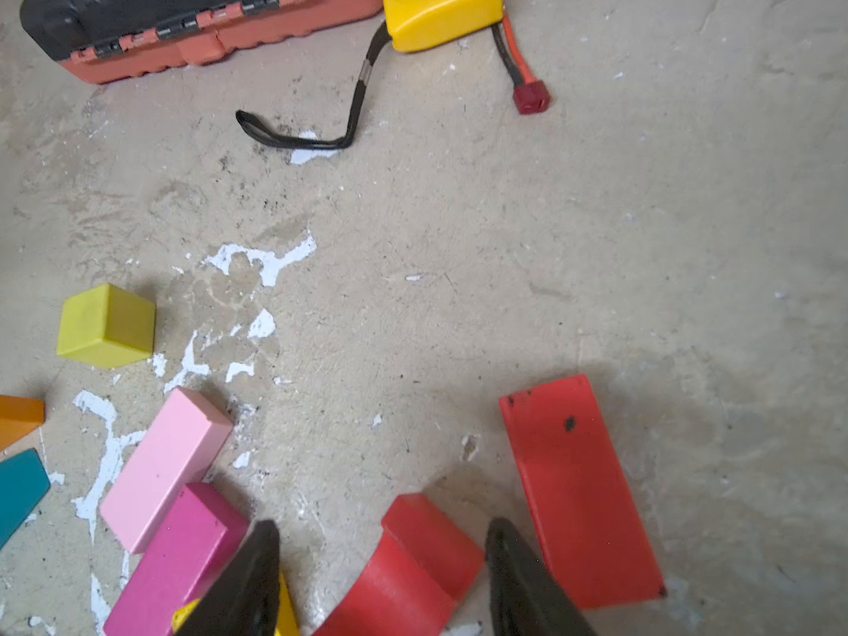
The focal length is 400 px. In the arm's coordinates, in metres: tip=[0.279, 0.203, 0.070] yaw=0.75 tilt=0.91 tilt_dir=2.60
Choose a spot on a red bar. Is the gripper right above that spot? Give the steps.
Red bar: pixel (585, 515)
Spot straight below the gripper: (398, 535)
Gap right in the image ~ 0.051 m
Gap up in the image ~ 0.003 m
Image right, in the arm's axes = (cos(yaw), sin(yaw)) = (cos(0.75), sin(0.75)) = (0.732, 0.682)
Image up, in the arm's axes = (-sin(yaw), cos(yaw)) = (-0.682, 0.732)
Move = gap right * image right + gap up * image up = 0.051 * (0.732, 0.682) + 0.003 * (-0.682, 0.732) = (0.035, 0.037) m
New position = tip + move = (0.279, 0.203) + (0.035, 0.037) = (0.314, 0.240) m
Distance to move = sqrt(0.035**2 + 0.037**2) = 0.051 m
Lined up (within 0.02 m)? 0.051 >= 0.02, so no
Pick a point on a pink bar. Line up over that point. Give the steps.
Pink bar: pixel (180, 446)
Spot straight below the gripper: (398, 535)
Gap right in the image ~ -0.104 m
Gap up in the image ~ 0.029 m
Image right, in the arm's axes = (cos(yaw), sin(yaw)) = (cos(0.75), sin(0.75)) = (0.732, 0.682)
Image up, in the arm's axes = (-sin(yaw), cos(yaw)) = (-0.682, 0.732)
Move = gap right * image right + gap up * image up = -0.104 * (0.732, 0.682) + 0.029 * (-0.682, 0.732) = (-0.096, -0.050) m
New position = tip + move = (0.279, 0.203) + (-0.096, -0.050) = (0.183, 0.153) m
Distance to move = sqrt((-0.096)**2 + (-0.050)**2) = 0.108 m
Lined up before the move (within 0.02 m)? 0.108 >= 0.02, so no
